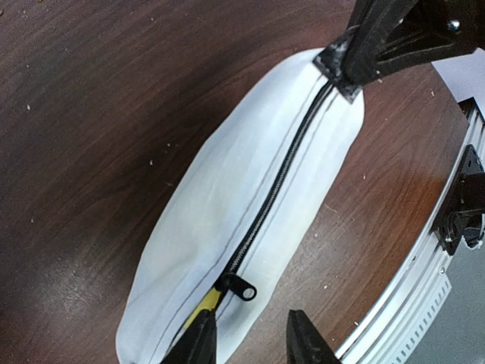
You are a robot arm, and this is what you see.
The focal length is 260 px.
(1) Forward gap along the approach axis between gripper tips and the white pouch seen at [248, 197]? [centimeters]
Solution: ~3.5 cm
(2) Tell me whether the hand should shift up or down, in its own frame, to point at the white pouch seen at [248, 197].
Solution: up
